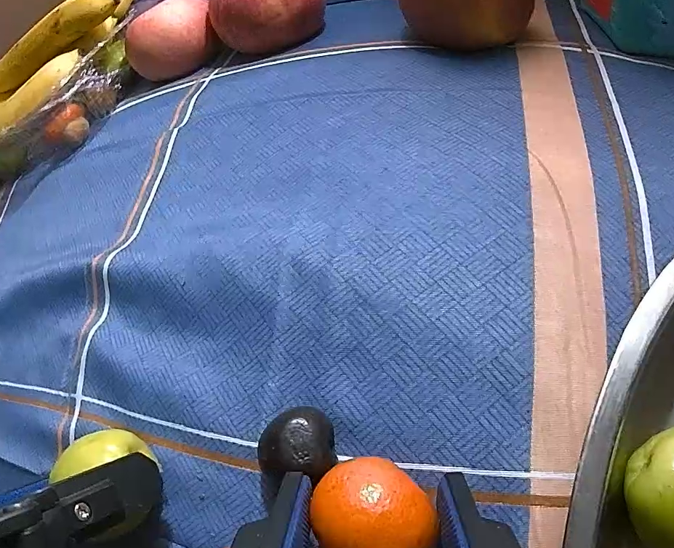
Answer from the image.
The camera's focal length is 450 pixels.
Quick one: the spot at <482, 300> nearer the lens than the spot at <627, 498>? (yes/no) No.
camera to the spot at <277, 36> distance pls 10.2 inches.
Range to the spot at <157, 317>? 7.3 inches.
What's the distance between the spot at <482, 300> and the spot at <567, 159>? 3.0 inches.
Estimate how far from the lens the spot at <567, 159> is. 6.4 inches.
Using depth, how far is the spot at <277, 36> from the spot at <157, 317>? 7.6 inches.
